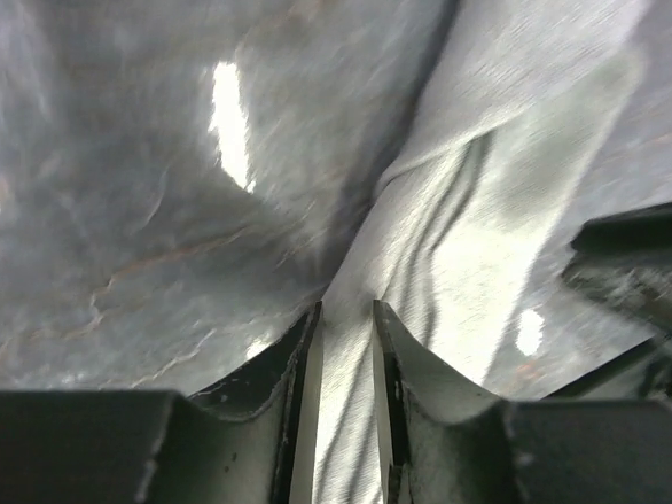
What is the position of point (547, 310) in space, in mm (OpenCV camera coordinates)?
(119, 33, 247)

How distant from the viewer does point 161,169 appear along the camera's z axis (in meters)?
0.117

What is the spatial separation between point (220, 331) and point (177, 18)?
9.0 centimetres

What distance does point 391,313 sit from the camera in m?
0.134

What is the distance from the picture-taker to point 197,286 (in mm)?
136

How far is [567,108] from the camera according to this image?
168 millimetres

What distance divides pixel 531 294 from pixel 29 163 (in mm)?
218

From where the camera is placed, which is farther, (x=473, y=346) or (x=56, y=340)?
(x=473, y=346)

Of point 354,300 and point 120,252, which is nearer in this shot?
point 120,252

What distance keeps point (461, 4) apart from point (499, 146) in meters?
0.049

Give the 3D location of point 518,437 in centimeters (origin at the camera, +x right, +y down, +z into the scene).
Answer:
(1.4, 1.4, 3.4)

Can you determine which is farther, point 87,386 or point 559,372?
point 559,372

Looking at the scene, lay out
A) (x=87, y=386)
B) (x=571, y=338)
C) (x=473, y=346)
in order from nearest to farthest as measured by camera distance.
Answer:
(x=87, y=386) → (x=473, y=346) → (x=571, y=338)

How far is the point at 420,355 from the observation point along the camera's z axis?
9.8 cm

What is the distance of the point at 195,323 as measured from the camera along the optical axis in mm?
141

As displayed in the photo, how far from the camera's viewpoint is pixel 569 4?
13.8cm

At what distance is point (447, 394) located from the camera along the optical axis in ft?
0.250

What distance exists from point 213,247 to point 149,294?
2.2cm

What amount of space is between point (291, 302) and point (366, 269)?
0.092ft

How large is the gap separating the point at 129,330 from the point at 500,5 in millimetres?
147

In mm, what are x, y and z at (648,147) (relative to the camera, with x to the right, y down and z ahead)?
(166, -56, 231)

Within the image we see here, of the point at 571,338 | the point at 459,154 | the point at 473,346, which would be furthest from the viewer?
the point at 571,338

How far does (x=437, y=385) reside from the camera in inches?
3.22
